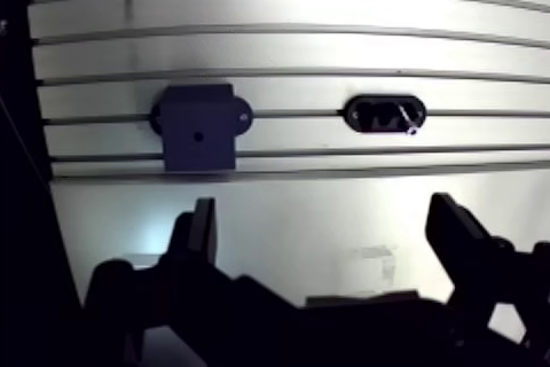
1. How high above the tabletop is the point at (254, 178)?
Its height is 0.0 centimetres.
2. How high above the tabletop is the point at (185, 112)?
Its height is 6.7 centimetres.
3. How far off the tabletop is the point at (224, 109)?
Its height is 6.8 centimetres.
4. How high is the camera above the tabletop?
The camera is at 48.9 centimetres.
